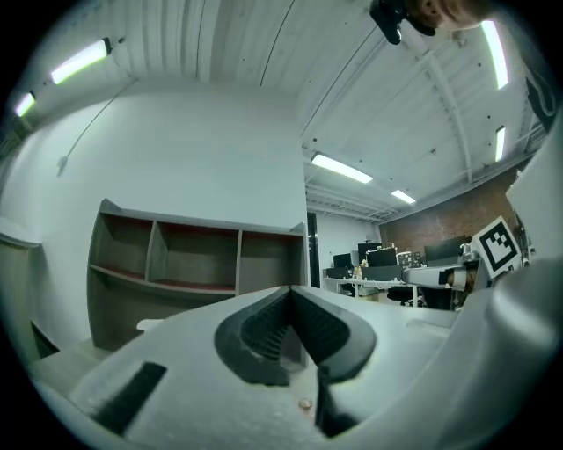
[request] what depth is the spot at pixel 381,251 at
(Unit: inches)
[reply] Maybe 77.3 in.
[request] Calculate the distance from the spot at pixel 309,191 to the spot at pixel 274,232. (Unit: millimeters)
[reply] Looks like 2539 mm.
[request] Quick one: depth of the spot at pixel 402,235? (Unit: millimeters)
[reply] The depth is 3680 mm.
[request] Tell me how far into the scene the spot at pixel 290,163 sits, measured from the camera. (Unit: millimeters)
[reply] Maybe 795 mm.
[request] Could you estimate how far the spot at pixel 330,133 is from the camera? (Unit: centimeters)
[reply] 162.7 cm.
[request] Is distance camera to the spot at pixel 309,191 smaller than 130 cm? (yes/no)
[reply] no
